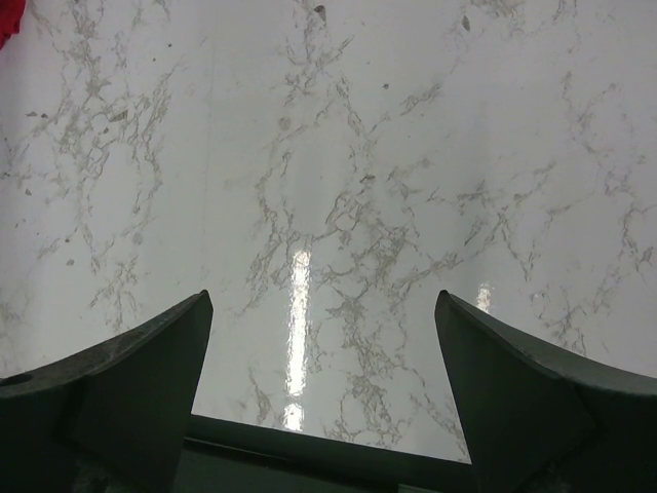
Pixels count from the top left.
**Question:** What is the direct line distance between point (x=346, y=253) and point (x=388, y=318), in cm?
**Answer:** Close to 6.6 cm.

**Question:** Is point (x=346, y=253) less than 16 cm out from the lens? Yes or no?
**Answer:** no

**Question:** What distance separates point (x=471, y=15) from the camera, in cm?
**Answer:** Approximately 32.8 cm.

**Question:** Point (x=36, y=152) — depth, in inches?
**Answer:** Its depth is about 18.0 in.

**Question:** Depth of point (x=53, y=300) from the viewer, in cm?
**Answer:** Point (x=53, y=300) sits about 44.2 cm away.

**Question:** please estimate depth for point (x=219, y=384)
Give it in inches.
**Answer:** Its depth is about 15.0 in.

